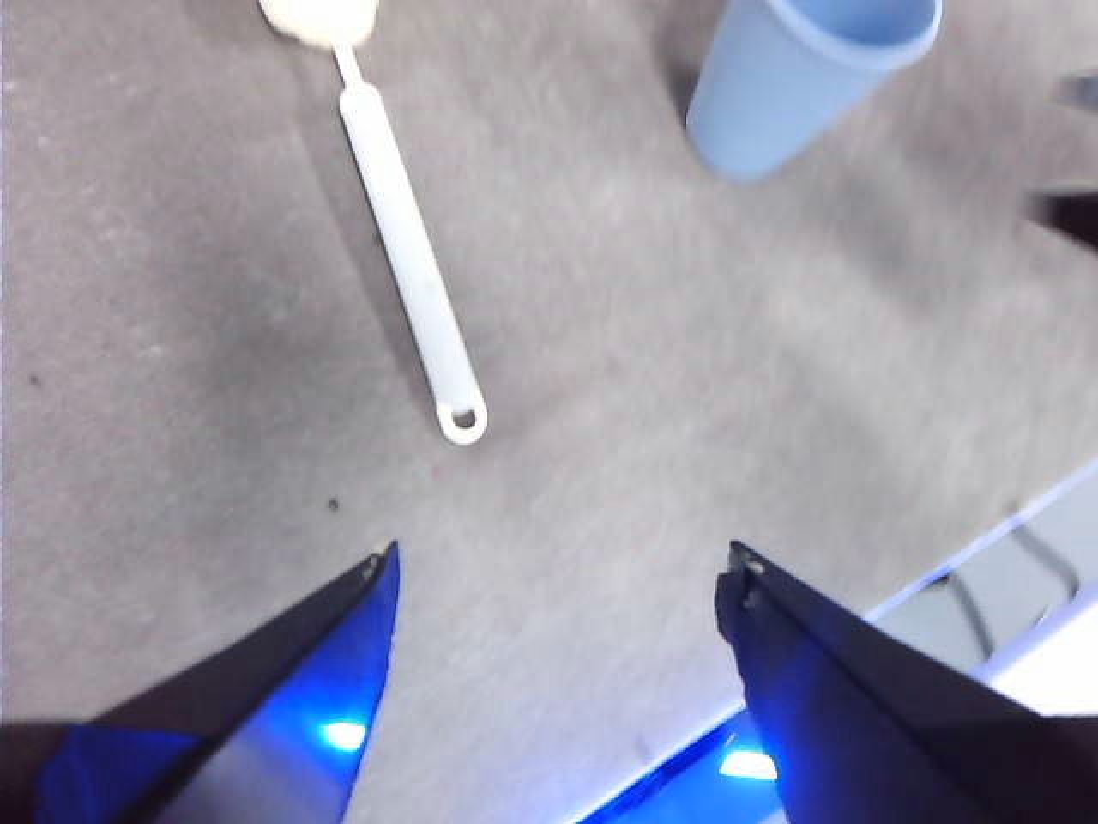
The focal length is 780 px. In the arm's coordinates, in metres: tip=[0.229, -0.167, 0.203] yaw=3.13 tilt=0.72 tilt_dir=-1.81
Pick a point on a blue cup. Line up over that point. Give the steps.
Blue cup: pixel (791, 64)
Spot straight below the gripper: (468, 640)
Error right in the image ≈ 0.120 m
Error up in the image ≈ 0.228 m
Image right, in the arm's axes = (cos(yaw), sin(yaw)) = (cos(3.13), sin(3.13)) = (-1.000, 0.012)
Image up, in the arm's axes = (-sin(yaw), cos(yaw)) = (-0.012, -1.000)
Move = error right · image right + error up · image up = 0.120 · (-1.000, 0.012) + 0.228 · (-0.012, -1.000) = (-0.123, -0.227) m
Target = tip + move = (0.229, -0.167) + (-0.123, -0.227) = (0.106, -0.394) m
Length of the move = √((-0.123)² + (-0.227)²) = 0.258 m
Already lined up (within 0.02 m)? 0.258 ≥ 0.02, so no
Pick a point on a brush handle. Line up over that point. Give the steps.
Brush handle: pixel (458, 402)
Spot straight below the gripper: (468, 640)
Error right in the image ≈ -0.008 m
Error up in the image ≈ 0.099 m
Image right, in the arm's axes = (cos(yaw), sin(yaw)) = (cos(3.13), sin(3.13)) = (-1.000, 0.012)
Image up, in the arm's axes = (-sin(yaw), cos(yaw)) = (-0.012, -1.000)
Move = error right · image right + error up · image up = -0.008 · (-1.000, 0.012) + 0.099 · (-0.012, -1.000) = (0.007, -0.099) m
Target = tip + move = (0.229, -0.167) + (0.007, -0.099) = (0.236, -0.266) m
Length of the move = √(0.007² + (-0.099)²) = 0.099 m
Already lined up (within 0.02 m)? 0.099 ≥ 0.02, so no
